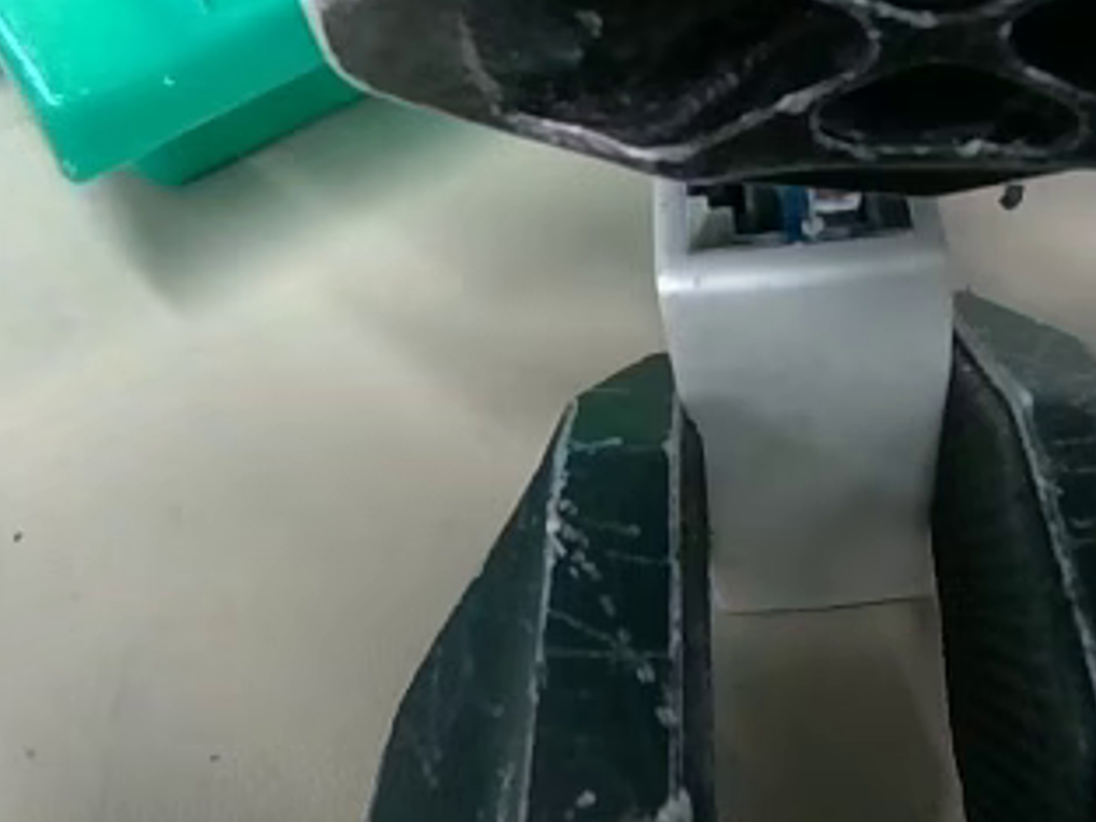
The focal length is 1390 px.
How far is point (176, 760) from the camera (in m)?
0.10
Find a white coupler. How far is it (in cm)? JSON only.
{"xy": [789, 386], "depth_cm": 8.8}
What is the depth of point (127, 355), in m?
0.12
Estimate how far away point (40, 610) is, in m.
0.10
